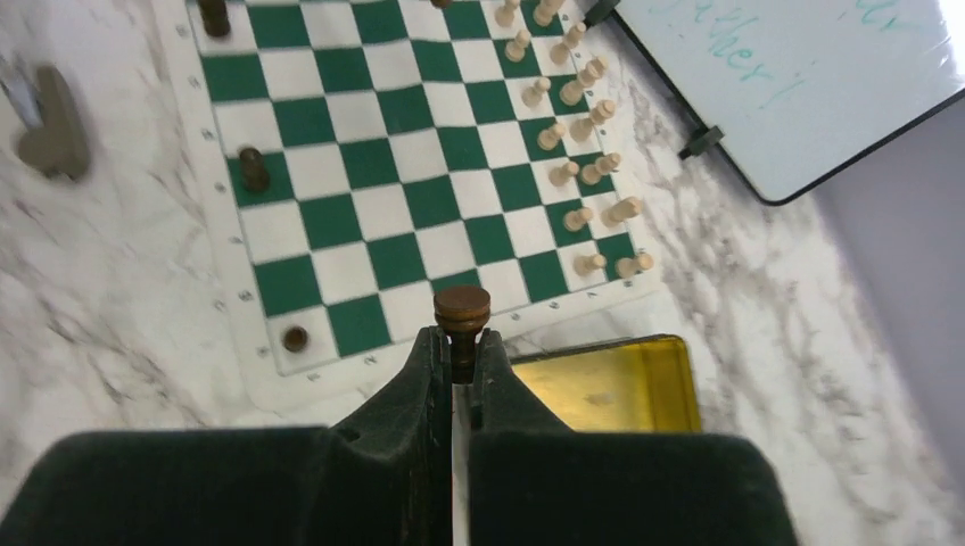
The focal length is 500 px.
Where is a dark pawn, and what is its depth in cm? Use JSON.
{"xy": [256, 176], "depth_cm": 31.7}
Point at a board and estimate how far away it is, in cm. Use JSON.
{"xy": [410, 207], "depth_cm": 36.1}
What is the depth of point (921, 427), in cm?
51.9
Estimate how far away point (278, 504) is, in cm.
3.1
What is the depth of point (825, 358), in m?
0.49
